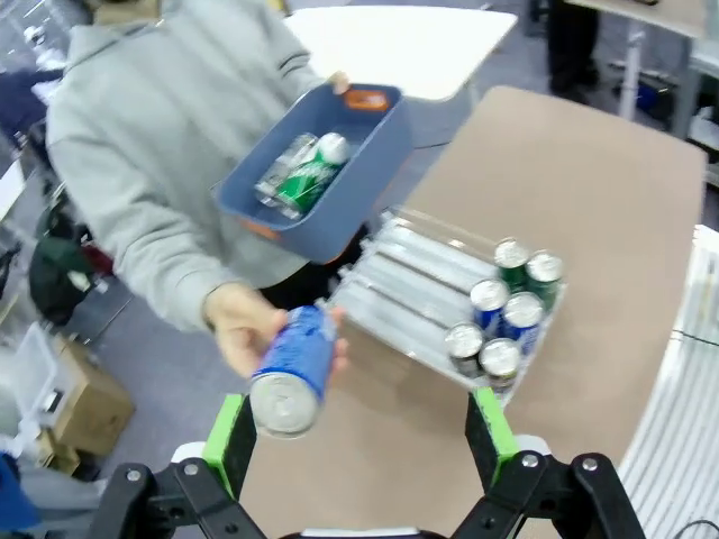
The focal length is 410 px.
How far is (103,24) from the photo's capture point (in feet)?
1.507

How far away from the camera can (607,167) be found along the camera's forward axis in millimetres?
744

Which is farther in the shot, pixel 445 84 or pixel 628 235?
pixel 445 84

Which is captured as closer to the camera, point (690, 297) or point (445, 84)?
point (690, 297)

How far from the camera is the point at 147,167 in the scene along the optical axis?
21.53 inches

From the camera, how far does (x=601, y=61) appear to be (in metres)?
2.188

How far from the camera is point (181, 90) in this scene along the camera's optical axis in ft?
1.768

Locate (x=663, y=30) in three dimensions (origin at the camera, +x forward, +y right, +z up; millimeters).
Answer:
(2169, 2449, 1958)

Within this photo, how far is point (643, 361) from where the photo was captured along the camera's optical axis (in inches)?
21.33

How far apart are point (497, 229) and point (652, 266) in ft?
1.032

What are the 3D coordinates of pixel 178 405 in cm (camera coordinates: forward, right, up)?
(178.7, -90.4, -66.0)

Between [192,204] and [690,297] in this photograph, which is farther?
[690,297]

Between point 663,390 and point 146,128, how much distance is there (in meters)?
1.018

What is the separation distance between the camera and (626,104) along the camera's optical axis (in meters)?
1.485

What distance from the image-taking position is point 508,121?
0.891 metres

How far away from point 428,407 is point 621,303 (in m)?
0.381

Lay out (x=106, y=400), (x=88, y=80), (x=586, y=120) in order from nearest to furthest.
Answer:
(x=88, y=80), (x=586, y=120), (x=106, y=400)

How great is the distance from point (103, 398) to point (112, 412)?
11.1 centimetres

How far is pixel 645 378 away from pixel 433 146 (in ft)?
6.205

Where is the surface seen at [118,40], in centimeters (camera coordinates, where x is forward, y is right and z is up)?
(47.1, -37.4, 35.7)

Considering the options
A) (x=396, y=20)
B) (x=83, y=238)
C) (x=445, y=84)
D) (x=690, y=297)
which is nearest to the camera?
(x=690, y=297)

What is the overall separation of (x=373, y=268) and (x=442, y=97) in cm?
56.3

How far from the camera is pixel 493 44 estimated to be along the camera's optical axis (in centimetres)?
109.8
